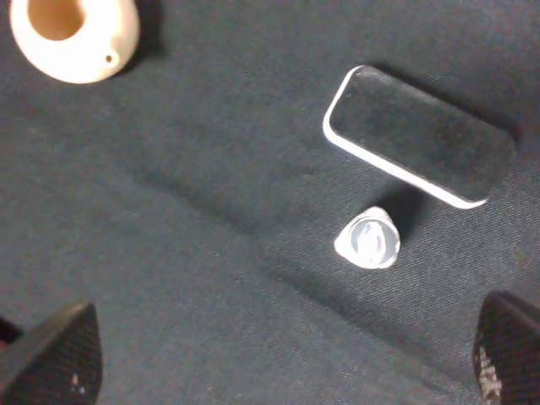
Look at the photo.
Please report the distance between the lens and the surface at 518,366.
9.4 cm
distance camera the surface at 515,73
38.0 cm
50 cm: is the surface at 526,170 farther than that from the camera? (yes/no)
no
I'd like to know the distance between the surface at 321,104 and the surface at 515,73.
14.3 cm
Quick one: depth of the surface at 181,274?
40.5 cm
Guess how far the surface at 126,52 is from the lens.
38.2 cm
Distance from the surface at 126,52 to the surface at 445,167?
24.4 cm
